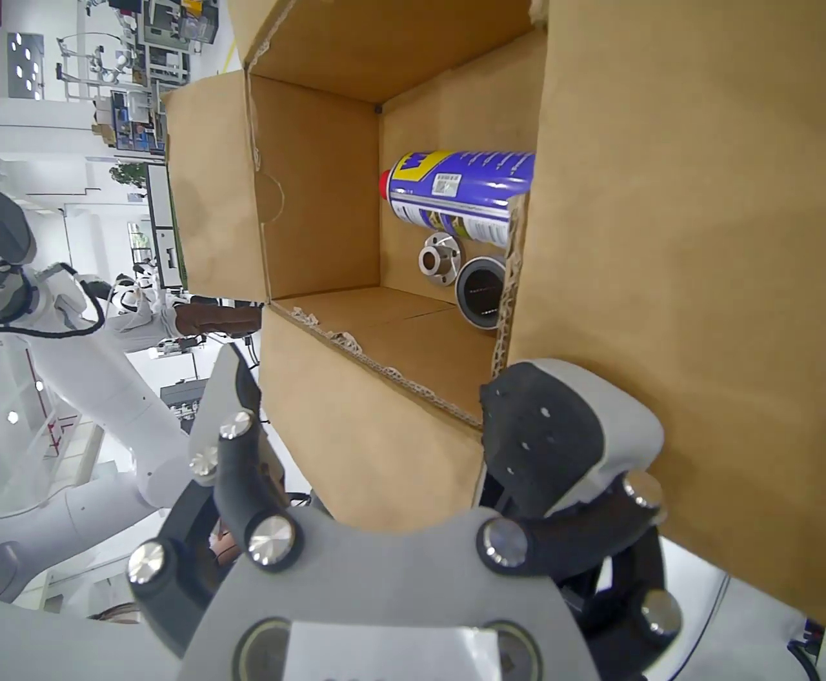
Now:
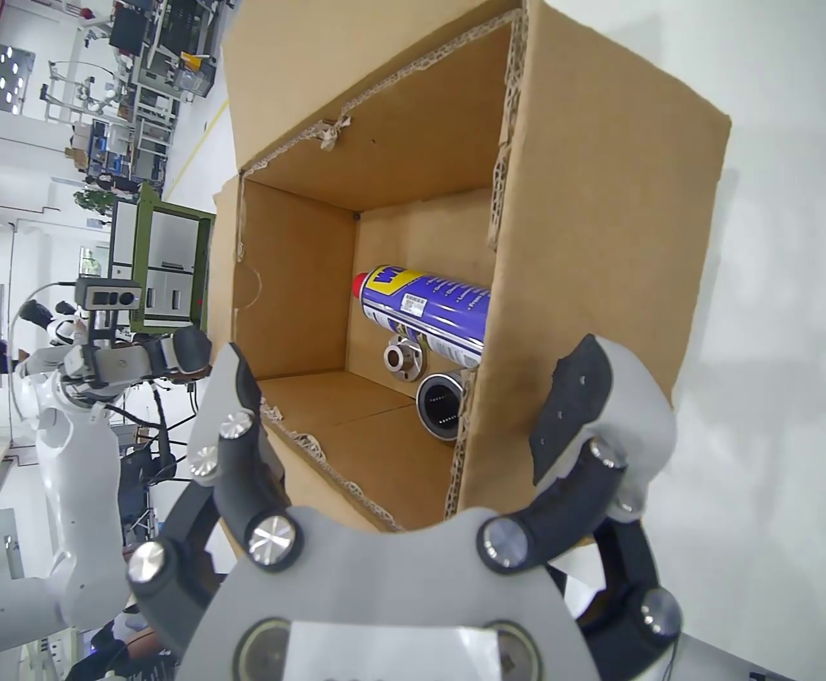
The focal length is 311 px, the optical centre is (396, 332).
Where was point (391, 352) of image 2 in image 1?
[426, 254]
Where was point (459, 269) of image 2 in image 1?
[499, 141]
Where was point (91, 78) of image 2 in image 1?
[101, 48]
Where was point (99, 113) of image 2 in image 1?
[114, 83]
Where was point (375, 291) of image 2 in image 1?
[402, 180]
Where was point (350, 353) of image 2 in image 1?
[385, 267]
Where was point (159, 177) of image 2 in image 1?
hidden
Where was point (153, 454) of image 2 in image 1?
hidden
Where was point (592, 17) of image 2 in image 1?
out of view
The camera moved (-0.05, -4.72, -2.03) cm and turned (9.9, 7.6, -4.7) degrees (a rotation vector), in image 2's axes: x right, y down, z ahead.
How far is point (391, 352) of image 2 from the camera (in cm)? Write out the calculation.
Same point in image 1: (426, 254)
Lens distortion: small
With the camera's turn undone = (426, 254) rotated by (-9.9, -7.6, 4.7) degrees = (388, 310)
Parallax in y = 310 - 352 = -42 px
Pixels from centre = 310 - 332 = -22 px
Depth = (focal length * move down - pixels from centre * move ahead) / parallax = (311 * (-4.72) - (-22) * (-2.03)) / (-42) = (-1467.92 - 44.66) / (-42) = -1512.58 / (-42) = 36.0 cm
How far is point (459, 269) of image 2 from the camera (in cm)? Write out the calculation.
Same point in image 1: (499, 141)
Lens distortion: too large to triangulate
Depth: about 30.5 cm
